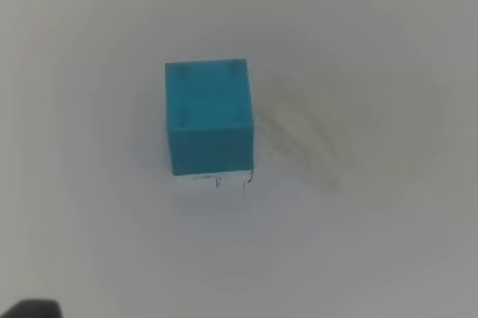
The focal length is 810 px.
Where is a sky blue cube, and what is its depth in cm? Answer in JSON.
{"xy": [208, 94], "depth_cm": 37.0}
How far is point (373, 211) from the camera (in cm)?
38.5
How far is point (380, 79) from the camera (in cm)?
42.9
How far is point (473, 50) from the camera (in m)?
0.443
